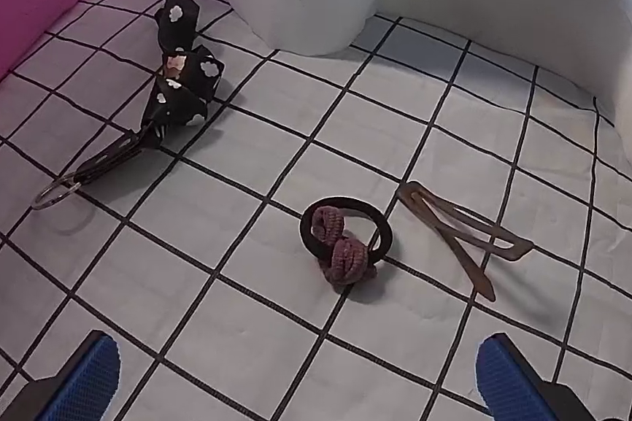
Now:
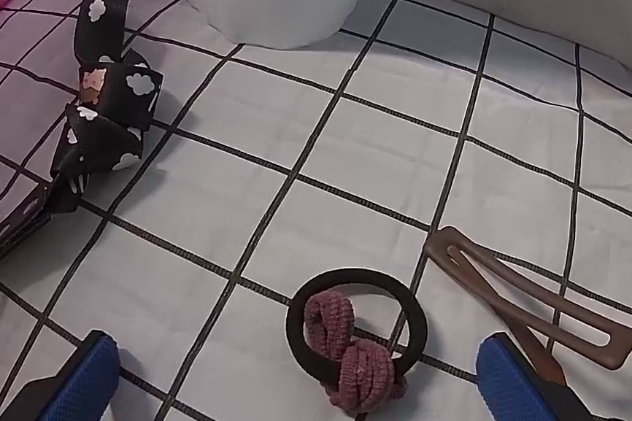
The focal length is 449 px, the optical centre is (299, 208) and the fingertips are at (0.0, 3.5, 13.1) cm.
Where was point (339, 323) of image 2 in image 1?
[334, 225]
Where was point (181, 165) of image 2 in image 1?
[232, 128]
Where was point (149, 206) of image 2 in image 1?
[209, 151]
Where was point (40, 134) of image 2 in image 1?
[123, 100]
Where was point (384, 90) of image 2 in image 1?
[378, 90]
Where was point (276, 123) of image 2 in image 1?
[300, 106]
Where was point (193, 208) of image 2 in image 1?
[241, 155]
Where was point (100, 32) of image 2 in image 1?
[178, 30]
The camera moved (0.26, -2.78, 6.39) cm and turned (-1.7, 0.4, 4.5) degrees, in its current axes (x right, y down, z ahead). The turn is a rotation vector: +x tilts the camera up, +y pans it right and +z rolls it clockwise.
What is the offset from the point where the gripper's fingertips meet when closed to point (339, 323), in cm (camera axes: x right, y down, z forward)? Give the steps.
Same point in image 1: (334, 225)
Lens distortion: small
With the camera's turn undone = (334, 225) rotated by (1.7, -0.4, -4.5) degrees = (332, 209)
Disparity in y = 209 − 323 = -114 px
Pixels from centre = 209 − 208 = 1 px
Depth = (focal length × move down − pixels from centre × move ahead) / disparity = (449 × (-2.78) − 1 × 6.39) / (-114) = (-1248.22 − 6.39) / (-114) = -1254.61 / (-114) = 11.0 cm
Right of the camera = (x − centre x) × depth / focal length = (339 − 299) × 11.0 / 449 = 1.0 cm
Down from the camera = (y − centre y) × depth / focal length = (323 − 208) × 11.0 / 449 = 2.8 cm
From the fingertips = (right, down, depth) − fingertips = (1.0, 2.8, 11.0) − (0.0, 3.5, 13.1) = (1.0, -0.7, -2.1) cm
Would closing now pinch that exact spot? maybe
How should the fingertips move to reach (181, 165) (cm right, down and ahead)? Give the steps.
Same point in image 1: (232, 128)
Lens distortion: small
With the camera's turn undone = (232, 128) rotated by (1.7, -0.4, -4.5) degrees = (222, 120)
Disparity in y = 120 − 165 = -45 px
Pixels from centre = 120 − 208 = -88 px
Depth = (focal length × move down − pixels from centre × move ahead) / disparity = (449 × (-2.78) − (-88) × 6.39) / (-45) = (-1248.22 − (-562.32)) / (-45) = -685.9 / (-45) = 15.2 cm
Right of the camera = (x − centre x) × depth / focal length = (181 − 299) × 15.2 / 449 = -4.0 cm
Down from the camera = (y − centre y) × depth / focal length = (165 − 208) × 15.2 / 449 = -1.5 cm
From the fingertips = (right, down, depth) − fingertips = (-4.0, -1.5, 15.2) − (0.0, 3.5, 13.1) = (-4.0, -5.0, 2.1) cm
Would closing now pinch that exact spot? no
